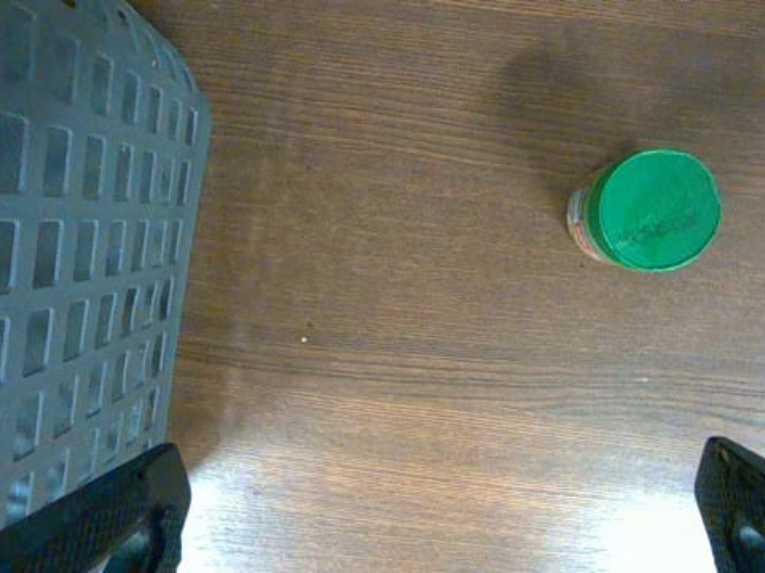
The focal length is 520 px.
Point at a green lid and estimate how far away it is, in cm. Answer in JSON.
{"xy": [655, 206], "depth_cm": 27.7}
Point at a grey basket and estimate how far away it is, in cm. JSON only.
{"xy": [74, 113], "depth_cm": 20.9}
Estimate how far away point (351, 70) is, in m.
0.354
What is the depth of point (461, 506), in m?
0.384
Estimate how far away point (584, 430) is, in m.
0.376
